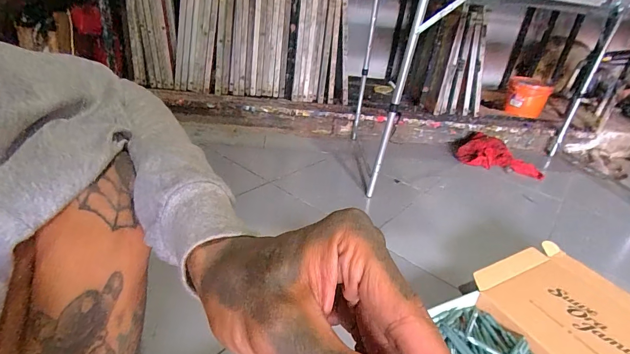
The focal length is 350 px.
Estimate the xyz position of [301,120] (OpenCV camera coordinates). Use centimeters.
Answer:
(-6.2, -25.1, 154.9)

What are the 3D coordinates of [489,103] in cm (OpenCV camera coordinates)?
(94.9, -40.2, 189.1)

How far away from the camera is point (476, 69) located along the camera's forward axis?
1557mm

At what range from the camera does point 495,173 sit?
139.7cm

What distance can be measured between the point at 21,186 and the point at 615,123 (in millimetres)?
2275

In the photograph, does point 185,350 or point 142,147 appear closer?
point 142,147

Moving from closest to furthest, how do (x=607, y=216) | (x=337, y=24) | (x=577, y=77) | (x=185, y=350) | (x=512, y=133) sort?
(x=185, y=350) → (x=607, y=216) → (x=337, y=24) → (x=512, y=133) → (x=577, y=77)

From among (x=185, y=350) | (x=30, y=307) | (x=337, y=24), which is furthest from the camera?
(x=337, y=24)

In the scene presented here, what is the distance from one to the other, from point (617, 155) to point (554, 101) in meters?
0.396

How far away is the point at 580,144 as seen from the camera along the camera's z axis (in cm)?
166.2

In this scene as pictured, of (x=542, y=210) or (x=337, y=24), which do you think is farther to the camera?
(x=337, y=24)

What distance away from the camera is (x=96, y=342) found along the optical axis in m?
0.271

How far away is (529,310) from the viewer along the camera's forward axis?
0.739 metres

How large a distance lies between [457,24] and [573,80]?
0.850 metres

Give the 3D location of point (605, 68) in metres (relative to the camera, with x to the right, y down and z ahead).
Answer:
(1.520, -0.568, 1.818)

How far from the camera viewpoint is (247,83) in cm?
157.0

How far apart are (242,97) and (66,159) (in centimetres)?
135.2

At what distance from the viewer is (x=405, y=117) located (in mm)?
1626

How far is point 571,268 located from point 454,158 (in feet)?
2.337

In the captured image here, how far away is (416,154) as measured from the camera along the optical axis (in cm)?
150.0

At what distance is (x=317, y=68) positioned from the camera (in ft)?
5.132

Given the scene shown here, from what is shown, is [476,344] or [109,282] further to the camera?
[476,344]

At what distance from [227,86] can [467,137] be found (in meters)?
1.116
